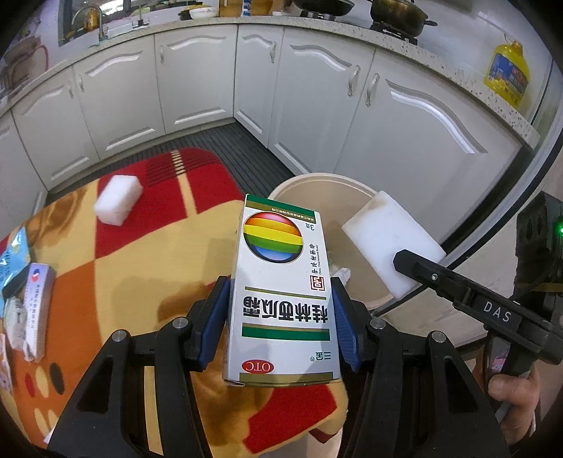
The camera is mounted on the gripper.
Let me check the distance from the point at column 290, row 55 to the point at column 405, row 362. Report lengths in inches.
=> about 37 inches
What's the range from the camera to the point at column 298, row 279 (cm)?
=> about 10 centimeters
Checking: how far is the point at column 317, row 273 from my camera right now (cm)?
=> about 11 centimeters
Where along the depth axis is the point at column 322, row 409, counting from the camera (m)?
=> about 0.13 meters
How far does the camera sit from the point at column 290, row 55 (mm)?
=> about 651 millimeters
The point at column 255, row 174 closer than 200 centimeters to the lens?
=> yes
